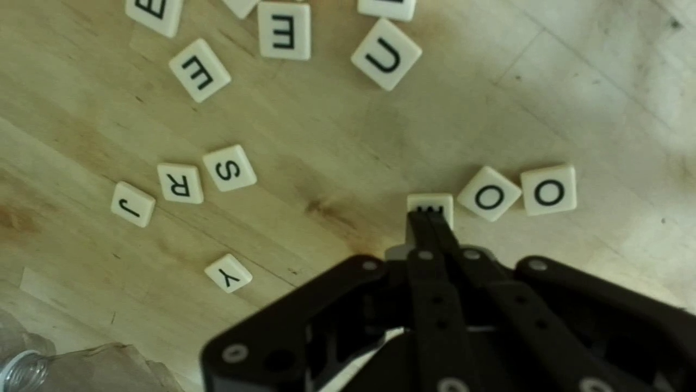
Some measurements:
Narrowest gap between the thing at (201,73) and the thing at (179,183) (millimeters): 32 mm
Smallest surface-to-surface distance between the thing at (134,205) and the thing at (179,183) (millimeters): 9 mm
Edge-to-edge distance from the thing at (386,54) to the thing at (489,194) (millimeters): 49 mm
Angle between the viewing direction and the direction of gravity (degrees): 31°
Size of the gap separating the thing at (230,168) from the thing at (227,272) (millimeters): 40 mm
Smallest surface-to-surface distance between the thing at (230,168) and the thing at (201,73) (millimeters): 22 mm
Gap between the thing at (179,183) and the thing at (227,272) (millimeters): 32 mm
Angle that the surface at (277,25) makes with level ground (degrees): 2°
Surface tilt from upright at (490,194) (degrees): 88°
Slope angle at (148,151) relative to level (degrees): 0°
